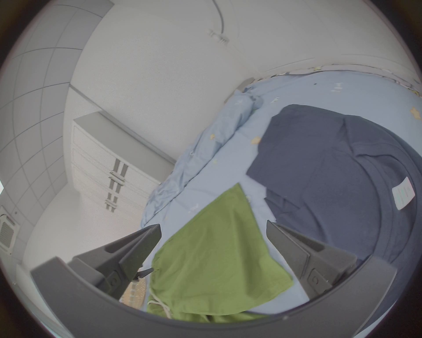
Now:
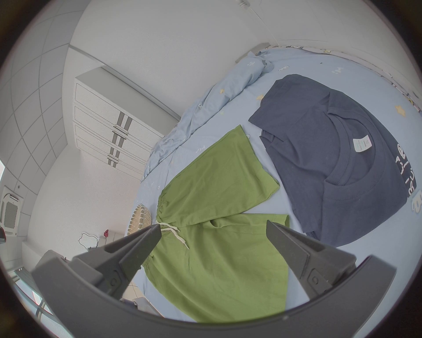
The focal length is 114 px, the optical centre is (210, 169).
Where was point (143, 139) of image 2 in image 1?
[140, 186]
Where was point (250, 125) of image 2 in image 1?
[250, 182]
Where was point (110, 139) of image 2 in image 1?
[107, 184]
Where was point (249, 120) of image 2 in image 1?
[247, 173]
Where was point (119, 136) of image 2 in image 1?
[115, 182]
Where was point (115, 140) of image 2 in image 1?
[112, 185]
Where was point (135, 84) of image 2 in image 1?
[131, 131]
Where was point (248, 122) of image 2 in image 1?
[246, 176]
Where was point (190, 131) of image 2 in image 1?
[183, 183]
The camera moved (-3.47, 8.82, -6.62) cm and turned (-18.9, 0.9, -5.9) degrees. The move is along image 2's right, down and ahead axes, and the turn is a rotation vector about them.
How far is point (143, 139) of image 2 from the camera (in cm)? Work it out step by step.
Same point in image 1: (140, 186)
Lens distortion: too large to triangulate
Depth by eye ≈ 142.2 cm
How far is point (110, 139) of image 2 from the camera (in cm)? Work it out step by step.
Same point in image 1: (107, 184)
Lens distortion: too large to triangulate
Depth by eye ≈ 137.2 cm
